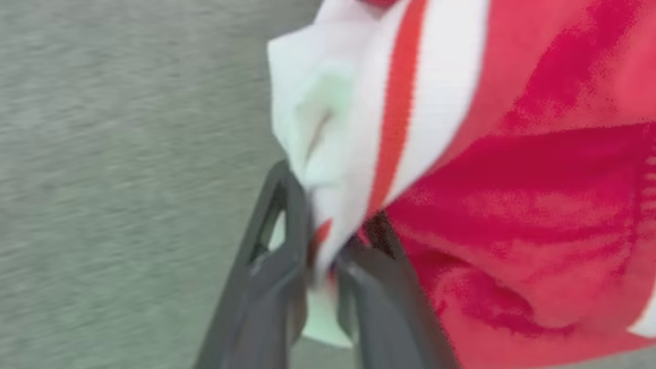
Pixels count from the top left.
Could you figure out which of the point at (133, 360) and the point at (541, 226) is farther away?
the point at (133, 360)
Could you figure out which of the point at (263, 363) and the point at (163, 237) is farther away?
the point at (163, 237)
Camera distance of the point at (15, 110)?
4.8 inches
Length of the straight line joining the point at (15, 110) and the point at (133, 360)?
2.5 inches
